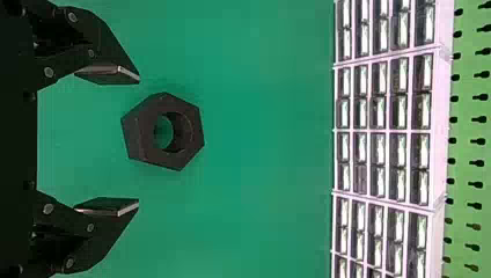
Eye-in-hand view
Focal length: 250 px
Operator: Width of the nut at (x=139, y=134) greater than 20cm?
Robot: no
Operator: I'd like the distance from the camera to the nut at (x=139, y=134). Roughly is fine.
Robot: 27cm
